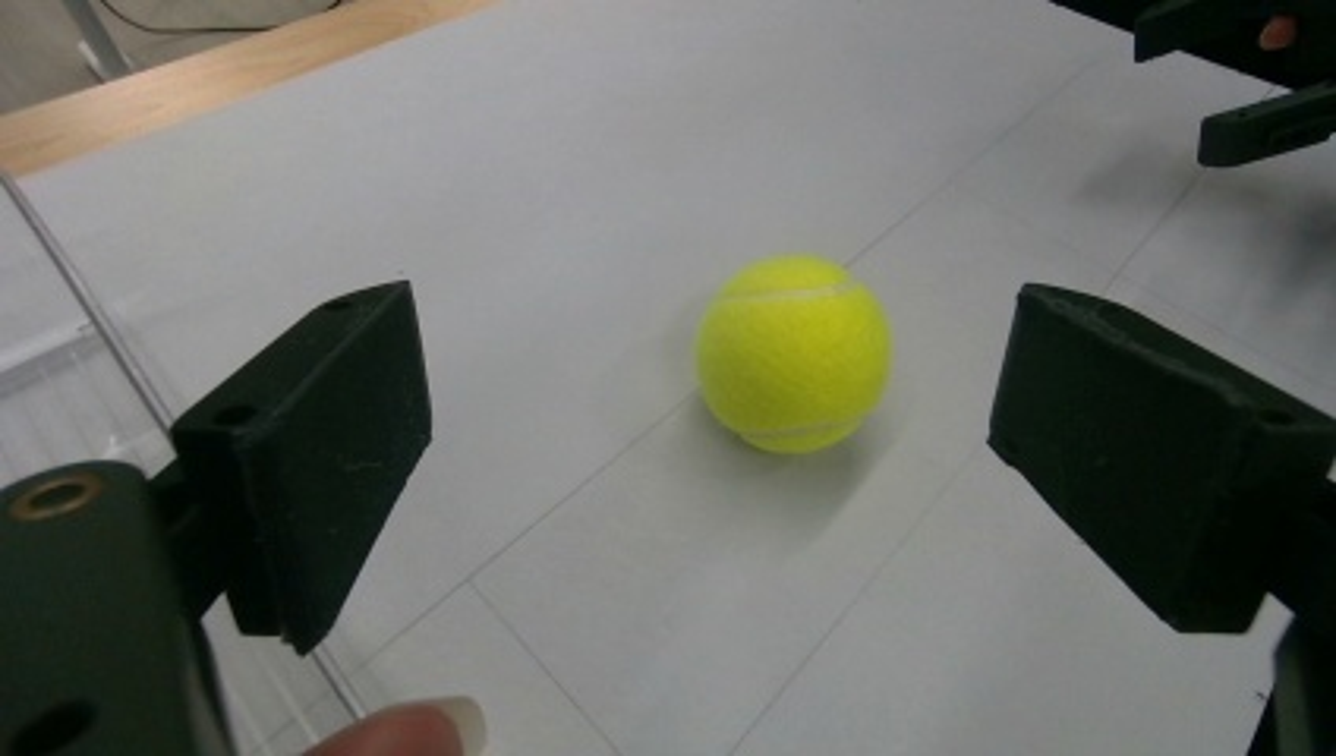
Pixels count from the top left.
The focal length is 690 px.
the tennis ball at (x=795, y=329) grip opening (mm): 62
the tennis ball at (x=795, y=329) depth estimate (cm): 20.9
